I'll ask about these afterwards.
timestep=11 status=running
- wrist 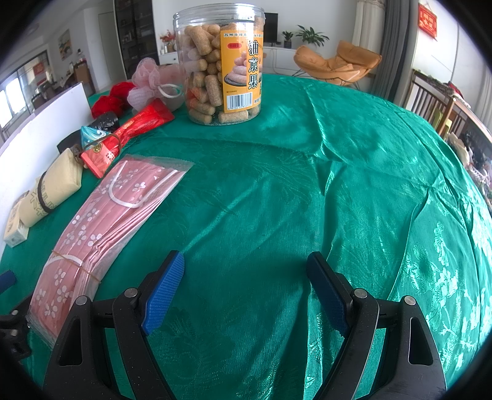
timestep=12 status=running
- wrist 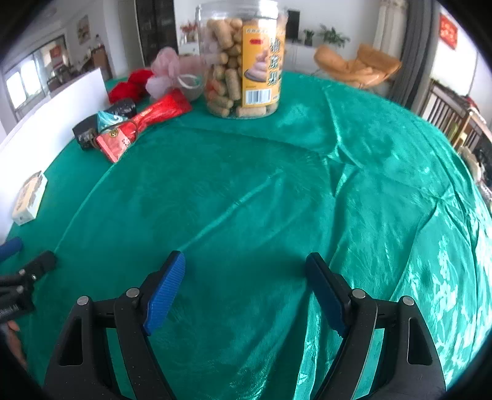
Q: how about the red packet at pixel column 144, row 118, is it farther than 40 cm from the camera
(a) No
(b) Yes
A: a
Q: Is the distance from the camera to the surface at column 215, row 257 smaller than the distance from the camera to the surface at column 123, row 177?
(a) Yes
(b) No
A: a
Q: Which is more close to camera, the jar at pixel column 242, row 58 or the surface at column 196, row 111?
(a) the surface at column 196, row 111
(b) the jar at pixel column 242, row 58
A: b
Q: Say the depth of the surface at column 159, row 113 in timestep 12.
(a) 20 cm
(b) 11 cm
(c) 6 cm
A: a
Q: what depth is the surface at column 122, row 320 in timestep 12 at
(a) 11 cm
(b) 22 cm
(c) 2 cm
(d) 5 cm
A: d
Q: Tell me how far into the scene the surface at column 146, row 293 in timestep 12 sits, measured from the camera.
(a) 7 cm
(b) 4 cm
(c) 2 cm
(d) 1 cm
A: a
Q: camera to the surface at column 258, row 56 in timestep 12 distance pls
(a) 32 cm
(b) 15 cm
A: b
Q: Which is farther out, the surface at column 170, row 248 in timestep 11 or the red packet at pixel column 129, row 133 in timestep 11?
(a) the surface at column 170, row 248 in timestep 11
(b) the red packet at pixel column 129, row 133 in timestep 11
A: b
